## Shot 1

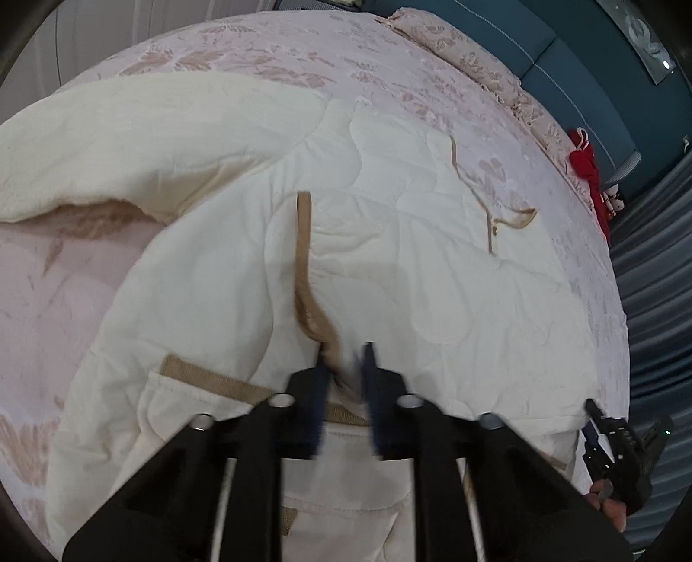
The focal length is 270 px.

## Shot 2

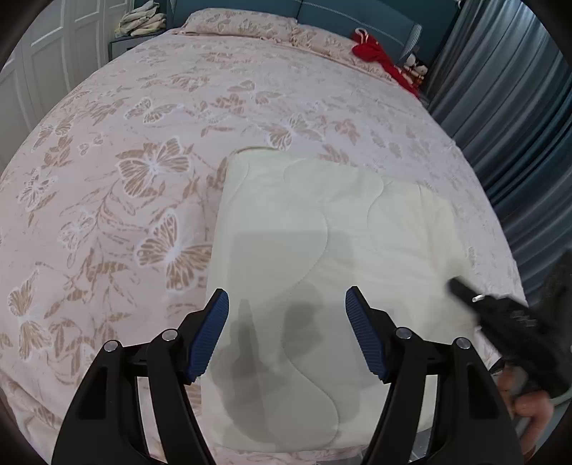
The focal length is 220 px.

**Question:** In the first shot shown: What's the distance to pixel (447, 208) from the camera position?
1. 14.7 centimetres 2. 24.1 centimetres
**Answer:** 2

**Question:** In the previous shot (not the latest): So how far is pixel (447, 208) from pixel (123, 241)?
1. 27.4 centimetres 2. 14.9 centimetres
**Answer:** 1

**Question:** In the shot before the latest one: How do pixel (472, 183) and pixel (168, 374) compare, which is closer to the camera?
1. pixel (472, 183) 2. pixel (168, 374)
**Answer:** 2

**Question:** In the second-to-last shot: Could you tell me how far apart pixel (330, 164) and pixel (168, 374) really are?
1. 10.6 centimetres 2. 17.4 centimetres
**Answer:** 2

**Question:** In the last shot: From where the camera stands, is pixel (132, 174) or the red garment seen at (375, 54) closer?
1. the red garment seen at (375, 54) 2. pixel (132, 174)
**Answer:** 2

